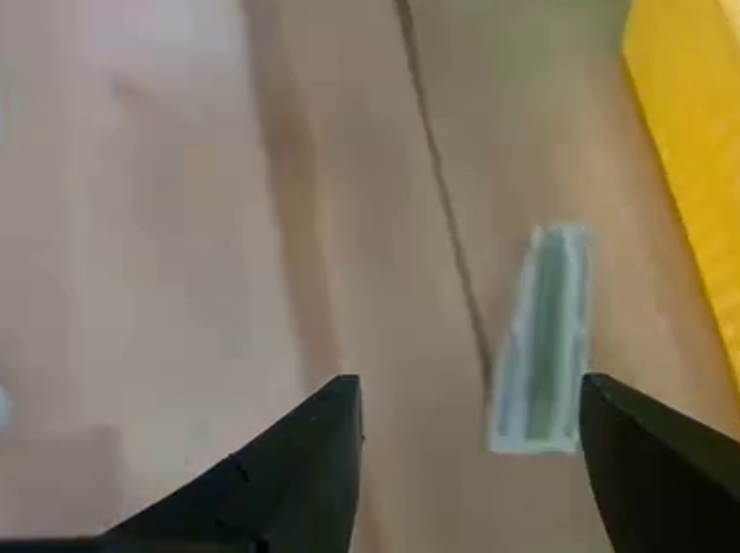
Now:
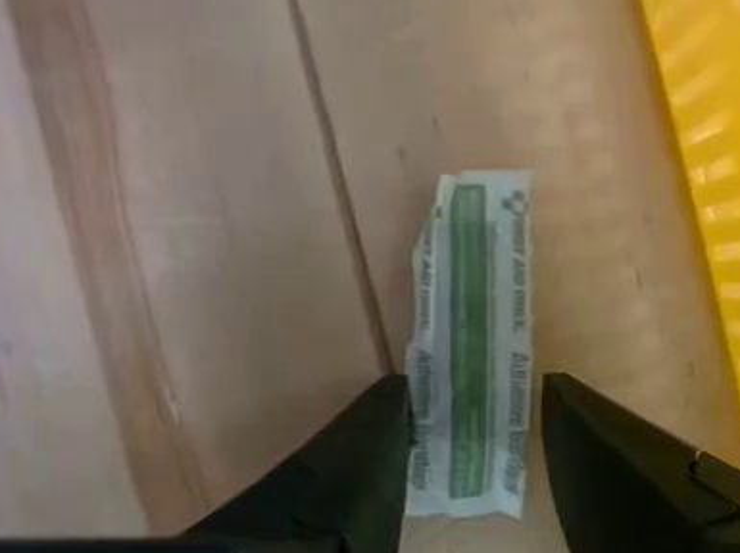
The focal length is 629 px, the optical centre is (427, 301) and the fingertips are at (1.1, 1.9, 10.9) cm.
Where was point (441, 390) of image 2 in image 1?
[524, 365]
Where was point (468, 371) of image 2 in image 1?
[542, 347]
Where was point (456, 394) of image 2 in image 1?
[534, 370]
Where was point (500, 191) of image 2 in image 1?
[573, 234]
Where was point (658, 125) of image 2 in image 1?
[669, 203]
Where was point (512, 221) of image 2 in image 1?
[580, 253]
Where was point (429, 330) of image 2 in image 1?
[521, 318]
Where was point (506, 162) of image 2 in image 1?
[573, 221]
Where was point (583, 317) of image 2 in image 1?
[622, 326]
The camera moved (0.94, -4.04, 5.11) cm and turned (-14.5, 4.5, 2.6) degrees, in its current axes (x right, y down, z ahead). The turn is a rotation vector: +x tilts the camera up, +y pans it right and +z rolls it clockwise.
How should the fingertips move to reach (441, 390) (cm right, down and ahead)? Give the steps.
Match in image 1: (524, 365)
Lens distortion: small
Without the rotation = (524, 365) rotated by (14.5, -4.5, -2.6) degrees = (473, 202)
Shift in y = 202 - 390 = -188 px
Pixels from centre = 202 - 301 = -99 px
Depth = (focal length * move down - pixels from centre * move ahead) / shift = (629 * (-4.04) - (-99) * 5.11) / (-188) = (-2541.16 - (-505.89)) / (-188) = -2035.27 / (-188) = 10.8 cm
Right of the camera = (x - centre x) * depth / focal length = (441 - 427) * 10.8 / 629 = 0.2 cm
Down from the camera = (y - centre y) * depth / focal length = (390 - 301) * 10.8 / 629 = 1.5 cm
Offset = (right, down, depth) - fingertips = (0.2, 1.5, 10.8) - (1.1, 1.9, 10.9) = (-0.9, -0.4, -0.1) cm
Would the fingertips close on that exact spot? yes
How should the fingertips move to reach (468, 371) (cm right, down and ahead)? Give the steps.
Match in image 1: (542, 347)
Lens distortion: small
Without the rotation = (542, 347) rotated by (14.5, -4.5, -2.6) degrees = (491, 183)
Shift in y = 183 - 371 = -188 px
Pixels from centre = 183 - 301 = -118 px
Depth = (focal length * move down - pixels from centre * move ahead) / shift = (629 * (-4.04) - (-118) * 5.11) / (-188) = (-2541.16 - (-602.98)) / (-188) = -1938.18 / (-188) = 10.3 cm
Right of the camera = (x - centre x) * depth / focal length = (468 - 427) * 10.3 / 629 = 0.7 cm
Down from the camera = (y - centre y) * depth / focal length = (371 - 301) * 10.3 / 629 = 1.1 cm
Offset = (right, down, depth) - fingertips = (0.7, 1.1, 10.3) - (1.1, 1.9, 10.9) = (-0.4, -0.8, -0.6) cm
Would the fingertips close on that exact spot? yes
